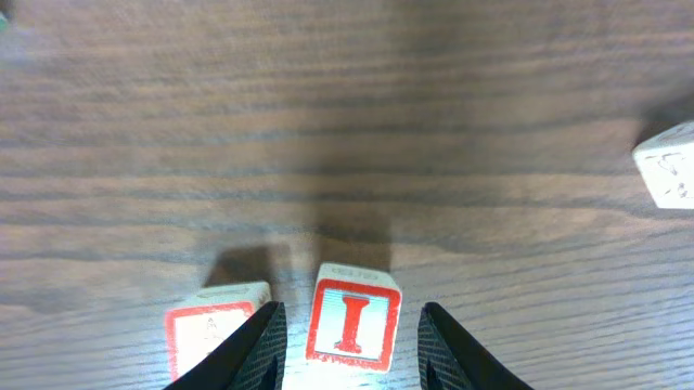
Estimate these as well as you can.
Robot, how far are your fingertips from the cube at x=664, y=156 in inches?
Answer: 5.8 inches, roughly.
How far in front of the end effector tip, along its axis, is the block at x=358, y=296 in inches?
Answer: 0.9 inches more.
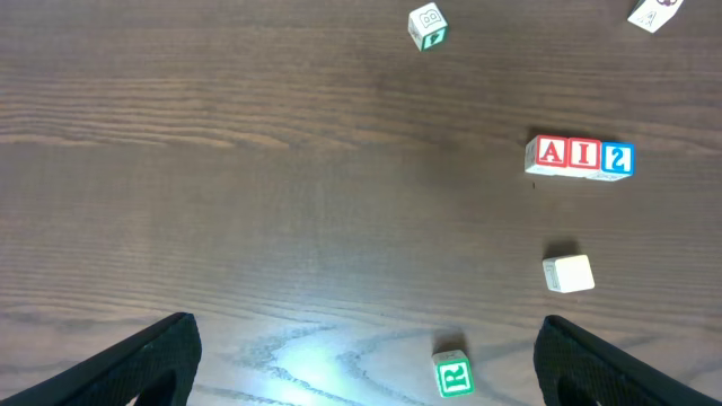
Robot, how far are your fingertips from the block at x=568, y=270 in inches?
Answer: 11.7 inches, roughly.
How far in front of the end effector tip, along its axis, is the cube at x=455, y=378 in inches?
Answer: 5.8 inches more.
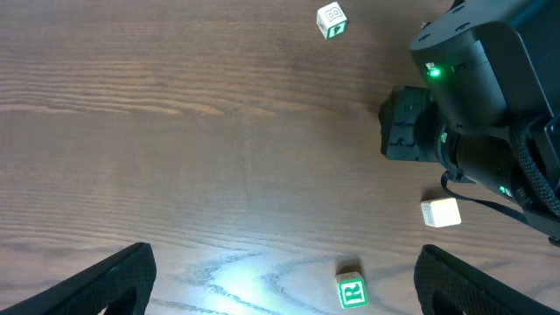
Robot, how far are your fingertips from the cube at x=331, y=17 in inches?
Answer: 14.1 inches, roughly.
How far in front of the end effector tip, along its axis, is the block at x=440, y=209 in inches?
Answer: 7.8 inches more.
